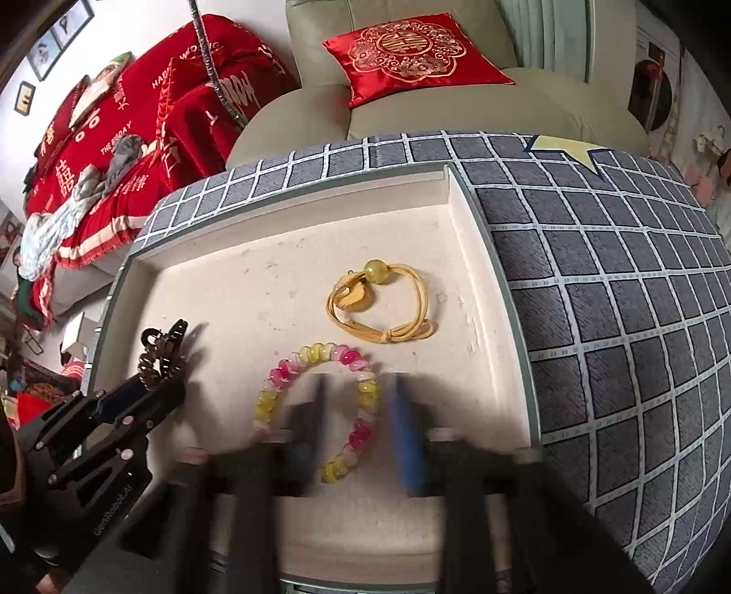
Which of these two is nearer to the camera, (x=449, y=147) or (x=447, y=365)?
(x=447, y=365)

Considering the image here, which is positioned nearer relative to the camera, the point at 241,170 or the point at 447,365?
the point at 447,365

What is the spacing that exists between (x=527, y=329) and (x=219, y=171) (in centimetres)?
80.1

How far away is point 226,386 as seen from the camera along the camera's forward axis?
0.150 m

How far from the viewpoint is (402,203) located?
176 mm

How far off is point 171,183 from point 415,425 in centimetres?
83.5

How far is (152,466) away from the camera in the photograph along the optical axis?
135 millimetres

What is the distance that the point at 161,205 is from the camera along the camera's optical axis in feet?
0.959

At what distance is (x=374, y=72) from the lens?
1.582ft

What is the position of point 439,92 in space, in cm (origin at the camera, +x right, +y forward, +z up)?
(17.5, 45.0, 47.2)

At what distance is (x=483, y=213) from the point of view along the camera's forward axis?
16.9 cm

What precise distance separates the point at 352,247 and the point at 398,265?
0.121 ft

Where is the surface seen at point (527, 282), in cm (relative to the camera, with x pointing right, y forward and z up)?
(9.8, 14.1, 1.7)

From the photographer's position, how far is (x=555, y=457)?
96 mm

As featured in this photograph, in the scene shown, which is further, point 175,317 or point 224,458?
point 175,317

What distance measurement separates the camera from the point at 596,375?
0.107 m

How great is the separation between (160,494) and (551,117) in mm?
684

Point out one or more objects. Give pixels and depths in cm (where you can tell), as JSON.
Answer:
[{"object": "grey checked cloth", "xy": [616, 297]}, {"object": "coil", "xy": [155, 363], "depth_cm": 16.1}, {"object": "tray", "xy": [462, 255], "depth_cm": 15.5}, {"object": "pink-and-yellow bead bracelet", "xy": [273, 379]}]
